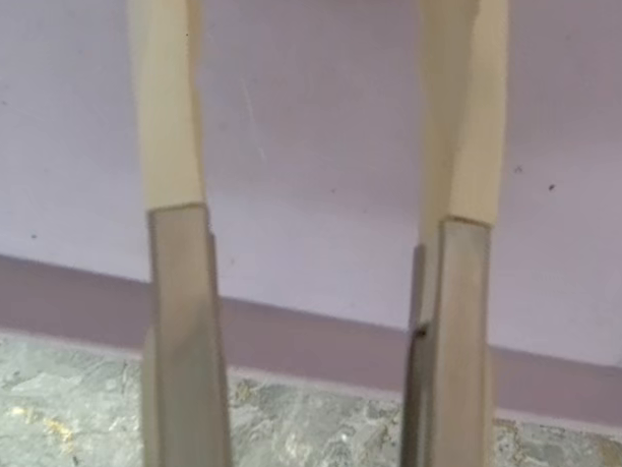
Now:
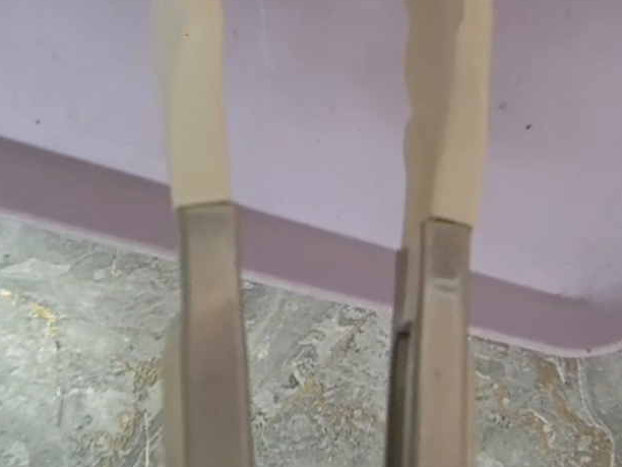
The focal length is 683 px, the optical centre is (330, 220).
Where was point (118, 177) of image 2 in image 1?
[120, 284]
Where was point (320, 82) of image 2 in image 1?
[319, 166]
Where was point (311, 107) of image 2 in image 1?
[313, 192]
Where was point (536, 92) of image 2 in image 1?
[555, 149]
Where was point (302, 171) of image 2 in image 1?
[310, 259]
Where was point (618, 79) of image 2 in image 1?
out of view
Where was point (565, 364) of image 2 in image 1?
out of view
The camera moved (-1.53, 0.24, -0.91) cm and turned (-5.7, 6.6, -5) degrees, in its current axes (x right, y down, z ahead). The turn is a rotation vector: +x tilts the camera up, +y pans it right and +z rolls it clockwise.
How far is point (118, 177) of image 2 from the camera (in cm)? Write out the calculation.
Same point in image 1: (120, 284)
Lens distortion: small
Corrected for the turn = (120, 284) rotated by (5.7, -6.6, 5) degrees = (29, 194)
Shift in x = 29 - 118 = -89 px
Pixels from centre = 29 - 330 = -301 px
Depth = (focal length · move right - pixels from centre · move ahead) / shift = (683 · (-1.53) - (-301) · (-0.91)) / (-89) = (-1044.99 - 273.91) / (-89) = -1318.9 / (-89) = 14.8 cm
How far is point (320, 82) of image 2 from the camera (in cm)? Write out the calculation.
Same point in image 1: (319, 166)
Lens distortion: small, but non-square pixels can throw off triangulation
Depth ≈ 15.4 cm
